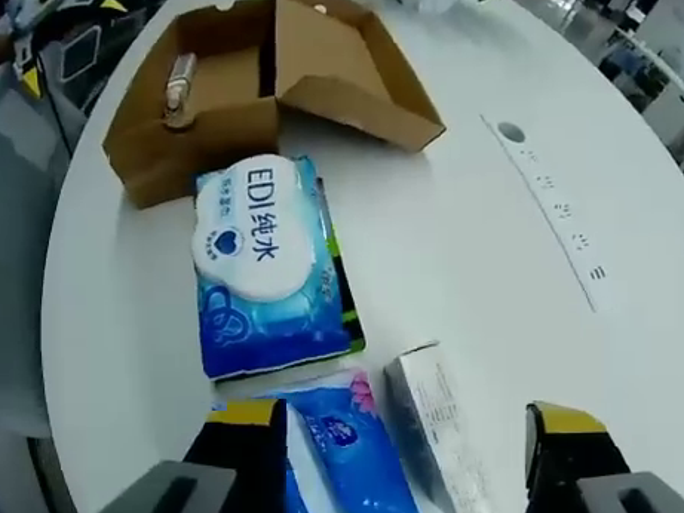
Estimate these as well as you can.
### Depth comparison between the point at column 190, row 390 and the white carton @ column 441, row 433: which is farther?
[A] the point at column 190, row 390
[B] the white carton @ column 441, row 433
A

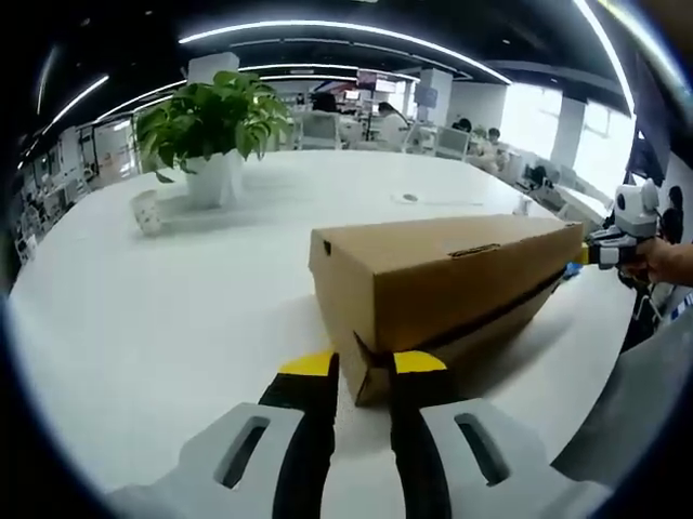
### Depth comparison between the point at column 487, row 123 and the brown cardboard shoe box @ column 449, row 281: which is farther?
[A] the point at column 487, row 123
[B] the brown cardboard shoe box @ column 449, row 281
A

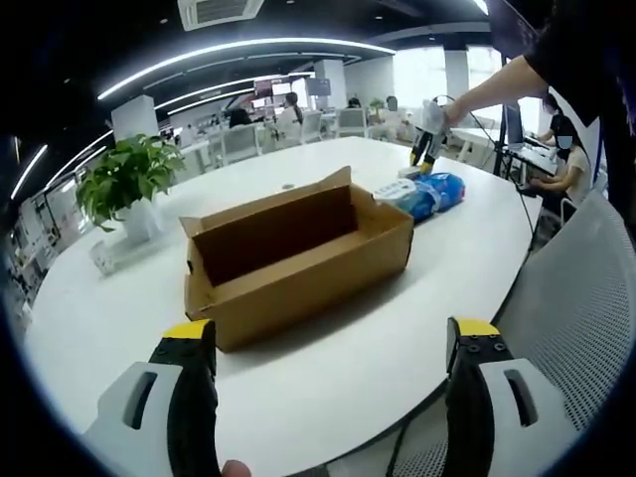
### Depth comparison between the packets @ column 429, row 194 and the point at column 417, row 168: which is farther?
[A] the point at column 417, row 168
[B] the packets @ column 429, row 194
A

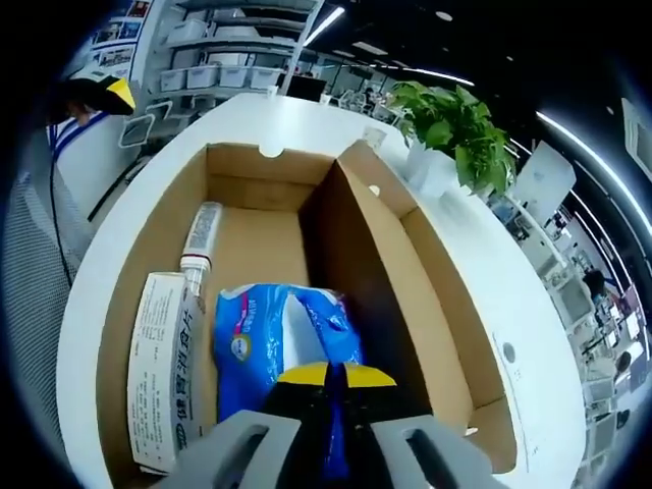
### Depth comparison between the point at column 292, row 88 and the blue pack @ column 280, row 326: which is farther?
[A] the point at column 292, row 88
[B] the blue pack @ column 280, row 326
A

